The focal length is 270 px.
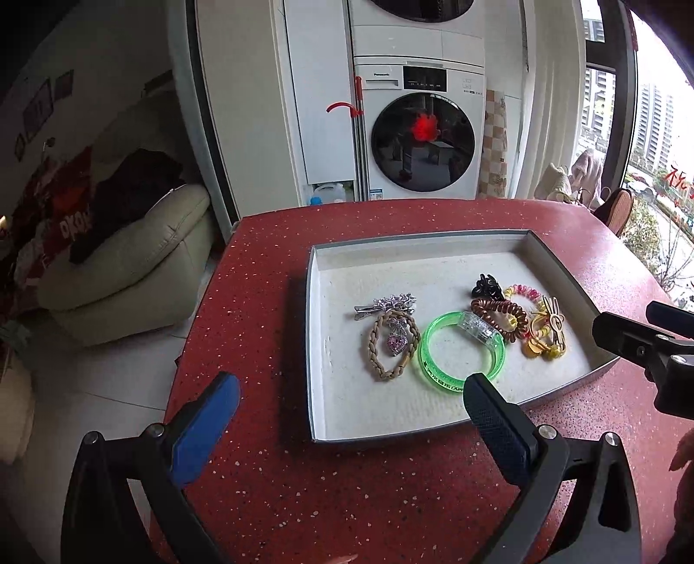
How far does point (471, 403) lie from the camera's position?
98 millimetres

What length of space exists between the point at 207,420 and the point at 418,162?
4.201 ft

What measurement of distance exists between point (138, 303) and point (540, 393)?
3.546ft

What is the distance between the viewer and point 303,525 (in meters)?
0.132

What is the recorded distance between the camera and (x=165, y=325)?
0.860 m

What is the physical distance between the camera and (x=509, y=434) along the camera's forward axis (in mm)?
67

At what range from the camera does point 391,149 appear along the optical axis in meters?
1.064

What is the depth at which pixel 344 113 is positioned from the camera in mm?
961

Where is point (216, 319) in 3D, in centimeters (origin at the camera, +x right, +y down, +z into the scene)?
(-15.2, 2.5, 27.8)

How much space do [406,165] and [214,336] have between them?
1.152m

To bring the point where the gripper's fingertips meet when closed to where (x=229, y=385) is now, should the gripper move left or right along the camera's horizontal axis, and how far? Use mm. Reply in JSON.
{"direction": "left", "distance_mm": 50}

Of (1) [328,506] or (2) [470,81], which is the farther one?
(2) [470,81]

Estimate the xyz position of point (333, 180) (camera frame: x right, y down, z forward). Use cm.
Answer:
(-7.9, -55.8, 120.1)

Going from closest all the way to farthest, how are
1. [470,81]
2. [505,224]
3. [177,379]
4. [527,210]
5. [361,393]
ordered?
1. [361,393]
2. [177,379]
3. [505,224]
4. [527,210]
5. [470,81]

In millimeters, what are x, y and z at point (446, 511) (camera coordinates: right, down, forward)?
(66, 146, 130)

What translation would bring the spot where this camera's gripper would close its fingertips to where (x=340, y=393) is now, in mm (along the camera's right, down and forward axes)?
(-7, 42, 74)

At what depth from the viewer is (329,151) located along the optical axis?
43.06 inches

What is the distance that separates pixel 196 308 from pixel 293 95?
0.959 metres

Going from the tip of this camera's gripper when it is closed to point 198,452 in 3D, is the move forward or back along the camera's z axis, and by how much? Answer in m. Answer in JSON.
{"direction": "back", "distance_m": 0.062}

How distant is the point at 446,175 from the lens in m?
1.147

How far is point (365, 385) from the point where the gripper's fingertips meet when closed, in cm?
8.6

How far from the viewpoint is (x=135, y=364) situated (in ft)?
2.838

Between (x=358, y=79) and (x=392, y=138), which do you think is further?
(x=392, y=138)

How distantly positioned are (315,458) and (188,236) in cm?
83.6

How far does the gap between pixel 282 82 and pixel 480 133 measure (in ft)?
2.997

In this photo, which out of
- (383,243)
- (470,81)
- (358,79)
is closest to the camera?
(383,243)
